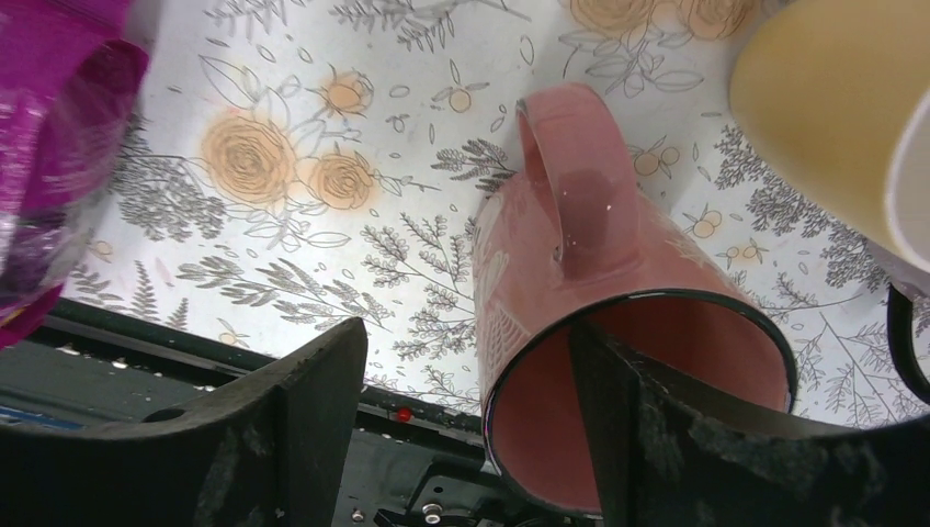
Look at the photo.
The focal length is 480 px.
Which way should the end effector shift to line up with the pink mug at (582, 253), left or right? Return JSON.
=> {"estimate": "right"}
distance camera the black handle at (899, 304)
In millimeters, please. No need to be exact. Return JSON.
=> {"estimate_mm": 230}
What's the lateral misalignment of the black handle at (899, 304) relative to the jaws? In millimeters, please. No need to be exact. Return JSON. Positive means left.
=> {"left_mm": -212}
